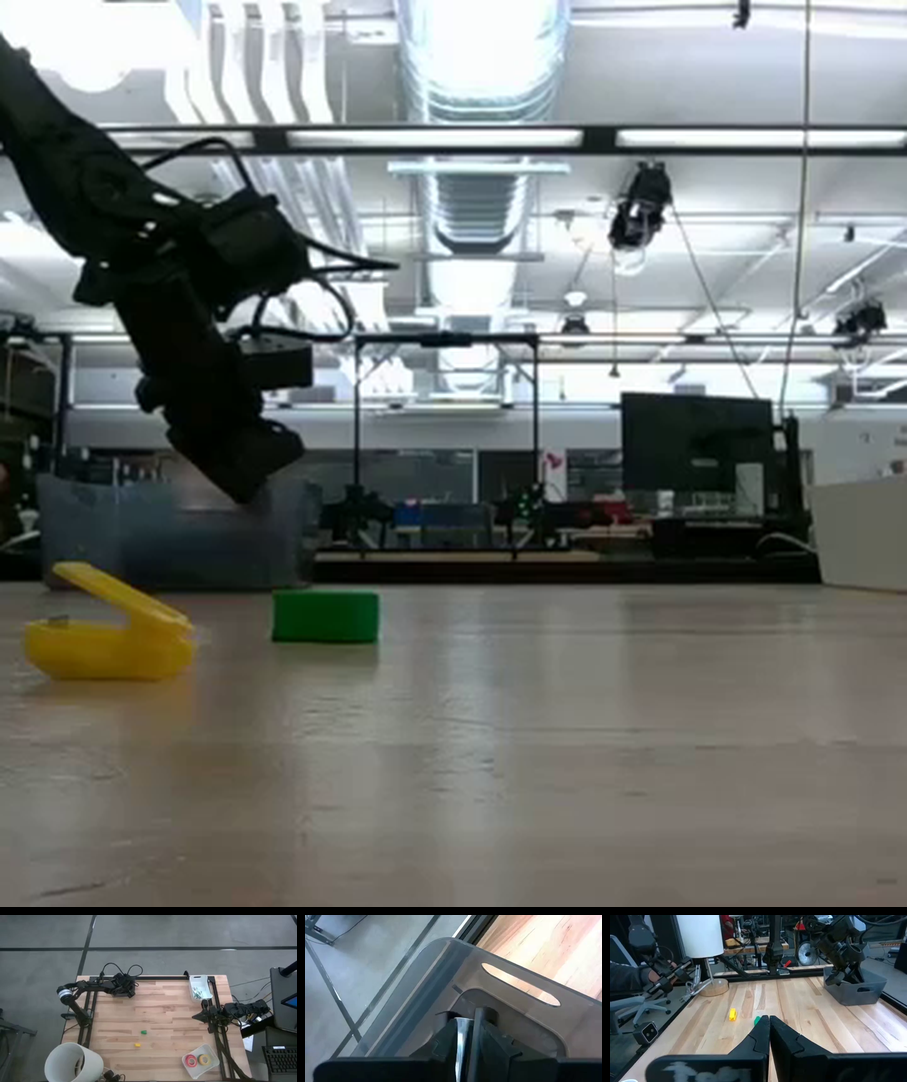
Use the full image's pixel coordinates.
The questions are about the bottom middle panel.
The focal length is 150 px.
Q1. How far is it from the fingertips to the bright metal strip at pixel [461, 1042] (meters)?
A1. around 0.020m

